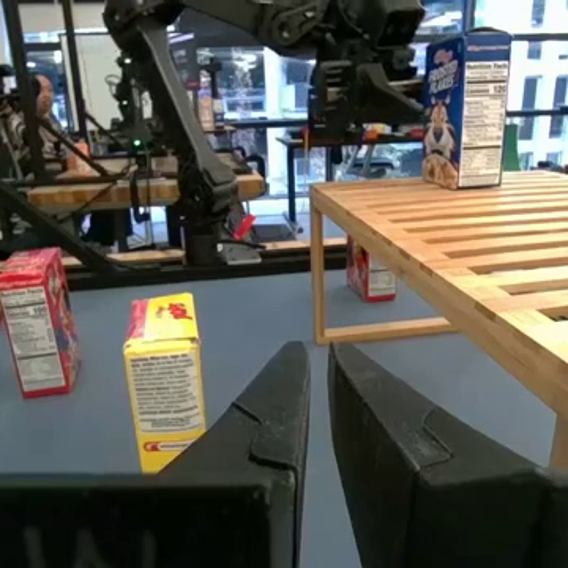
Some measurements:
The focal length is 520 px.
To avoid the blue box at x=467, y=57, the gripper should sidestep left.
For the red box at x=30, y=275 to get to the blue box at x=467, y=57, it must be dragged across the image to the right.
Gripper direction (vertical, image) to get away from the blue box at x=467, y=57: down.
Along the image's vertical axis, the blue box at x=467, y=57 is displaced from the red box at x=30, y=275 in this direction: up.
